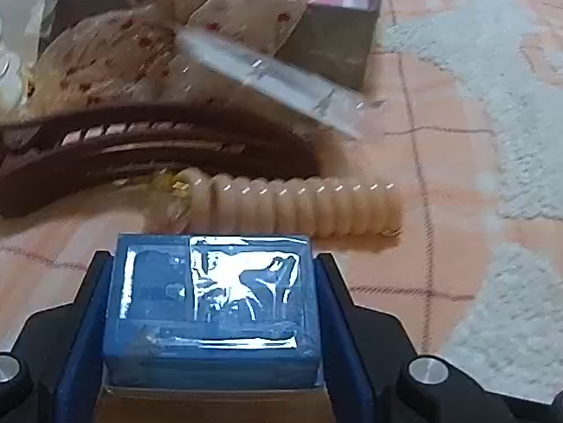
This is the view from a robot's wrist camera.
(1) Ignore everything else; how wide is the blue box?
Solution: 4.0 centimetres
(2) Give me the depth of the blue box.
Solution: Maybe 9.7 centimetres.
